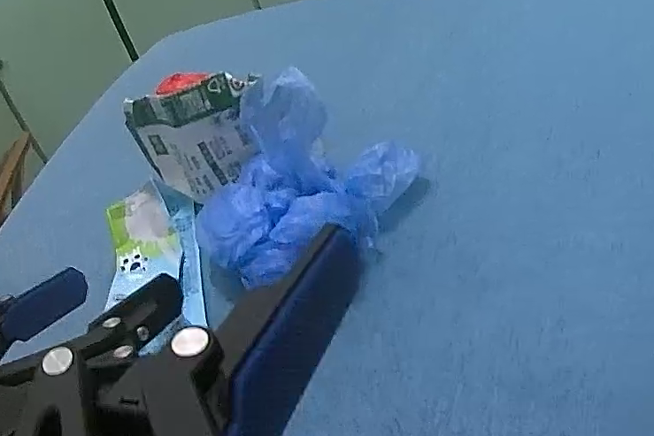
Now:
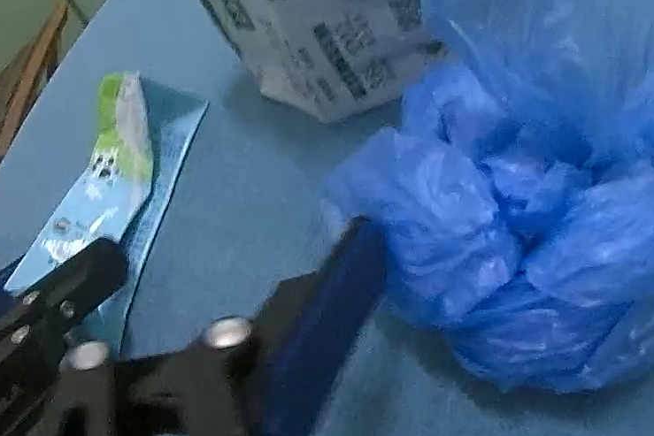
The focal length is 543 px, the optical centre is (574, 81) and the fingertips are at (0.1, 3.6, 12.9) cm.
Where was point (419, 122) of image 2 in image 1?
[243, 179]
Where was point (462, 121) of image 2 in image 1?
[260, 177]
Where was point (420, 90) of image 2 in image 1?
[246, 168]
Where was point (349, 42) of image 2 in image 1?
[217, 153]
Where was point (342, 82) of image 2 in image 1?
[215, 177]
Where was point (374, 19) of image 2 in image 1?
[229, 138]
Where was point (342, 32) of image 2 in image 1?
[213, 146]
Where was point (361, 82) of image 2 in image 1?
[225, 176]
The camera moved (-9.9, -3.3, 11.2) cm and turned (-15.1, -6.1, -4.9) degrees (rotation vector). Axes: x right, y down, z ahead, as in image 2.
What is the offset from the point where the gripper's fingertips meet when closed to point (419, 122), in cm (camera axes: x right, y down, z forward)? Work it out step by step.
Same point in image 1: (243, 179)
Lens distortion: too large to triangulate
Depth by eye: about 12.9 cm
Right of the camera = (x - centre x) * depth / focal length = (419 - 574) * 12.9 / 543 = -3.7 cm
Down from the camera = (y - centre y) * depth / focal length = (122 - 81) * 12.9 / 543 = 1.0 cm
From the fingertips = (right, down, depth) - fingertips = (-3.7, 1.0, 12.9) - (0.1, 3.6, 12.9) = (-3.8, -2.6, 0.0) cm
Between the fingers? no
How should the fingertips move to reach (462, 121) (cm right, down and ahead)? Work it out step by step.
Same point in image 1: (260, 177)
Lens distortion: too large to triangulate
Depth by eye: about 12.3 cm
Right of the camera = (x - centre x) * depth / focal length = (462 - 574) * 12.3 / 543 = -2.5 cm
Down from the camera = (y - centre y) * depth / focal length = (121 - 81) * 12.3 / 543 = 0.9 cm
From the fingertips = (right, down, depth) - fingertips = (-2.5, 0.9, 12.3) - (0.1, 3.6, 12.9) = (-2.6, -2.7, -0.6) cm
Between the fingers? no
